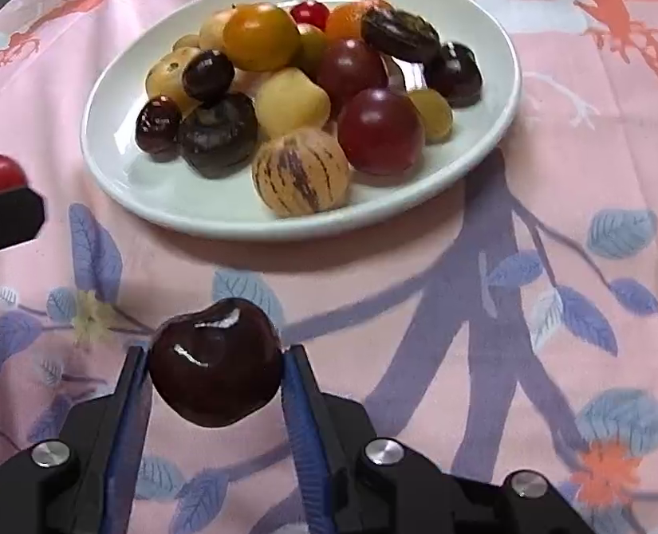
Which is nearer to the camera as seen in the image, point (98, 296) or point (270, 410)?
point (270, 410)

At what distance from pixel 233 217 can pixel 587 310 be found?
0.542 feet

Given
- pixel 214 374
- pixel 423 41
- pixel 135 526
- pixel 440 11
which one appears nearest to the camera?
pixel 214 374

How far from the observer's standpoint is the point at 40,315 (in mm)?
213

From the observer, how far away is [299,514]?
15.6 centimetres

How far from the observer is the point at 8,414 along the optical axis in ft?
0.60

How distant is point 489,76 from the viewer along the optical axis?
247 mm

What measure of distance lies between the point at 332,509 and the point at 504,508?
1.15 inches

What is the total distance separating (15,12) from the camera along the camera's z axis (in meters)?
0.49

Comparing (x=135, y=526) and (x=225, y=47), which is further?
(x=225, y=47)

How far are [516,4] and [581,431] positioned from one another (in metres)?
0.31

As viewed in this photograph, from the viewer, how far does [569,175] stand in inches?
8.73

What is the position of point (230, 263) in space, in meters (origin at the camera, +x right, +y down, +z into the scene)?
(-0.045, -0.002, 0.222)

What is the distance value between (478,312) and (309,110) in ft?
0.41

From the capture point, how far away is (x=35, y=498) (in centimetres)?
5.9

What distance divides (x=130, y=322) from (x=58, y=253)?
70mm

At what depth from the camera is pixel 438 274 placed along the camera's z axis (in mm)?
203

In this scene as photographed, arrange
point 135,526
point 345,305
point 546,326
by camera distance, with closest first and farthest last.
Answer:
point 135,526 < point 546,326 < point 345,305

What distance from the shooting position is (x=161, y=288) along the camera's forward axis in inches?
8.59

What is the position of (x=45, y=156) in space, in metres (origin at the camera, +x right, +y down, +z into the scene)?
(-0.192, -0.076, 0.288)

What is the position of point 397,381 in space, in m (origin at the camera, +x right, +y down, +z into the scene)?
(0.027, 0.043, 0.182)

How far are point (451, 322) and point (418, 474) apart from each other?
12.0 centimetres

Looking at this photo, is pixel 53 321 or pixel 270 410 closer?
pixel 270 410
